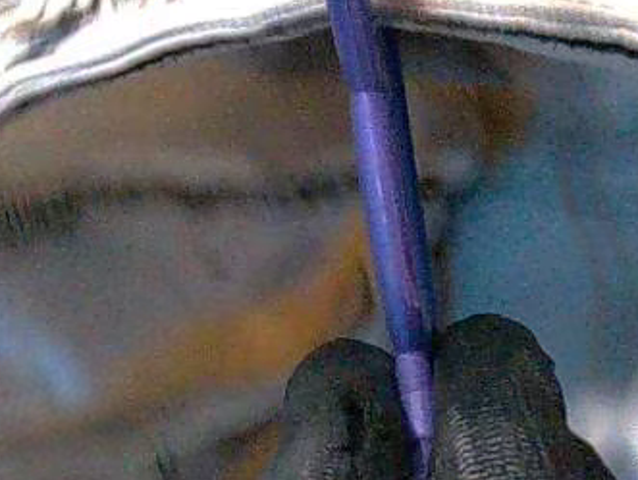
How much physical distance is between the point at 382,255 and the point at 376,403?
1.7cm

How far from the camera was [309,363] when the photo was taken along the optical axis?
83 millimetres

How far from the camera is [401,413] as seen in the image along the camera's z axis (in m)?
0.074

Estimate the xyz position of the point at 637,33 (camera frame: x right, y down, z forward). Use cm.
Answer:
(3.4, -2.2, 8.2)

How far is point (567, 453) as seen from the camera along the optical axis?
0.067 metres

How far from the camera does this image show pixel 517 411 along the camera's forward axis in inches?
2.75

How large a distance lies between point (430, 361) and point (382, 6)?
0.135ft

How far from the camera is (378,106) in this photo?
0.088 meters

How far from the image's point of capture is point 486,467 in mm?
66

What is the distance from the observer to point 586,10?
0.084 metres

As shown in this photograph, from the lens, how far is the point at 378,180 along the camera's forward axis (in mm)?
86

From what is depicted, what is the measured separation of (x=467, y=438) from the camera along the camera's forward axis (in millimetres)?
69

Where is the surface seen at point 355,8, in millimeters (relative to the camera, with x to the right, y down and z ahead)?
(4, -24, 85)

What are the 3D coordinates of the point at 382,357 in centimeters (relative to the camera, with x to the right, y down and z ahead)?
(0.7, 1.3, 8.4)
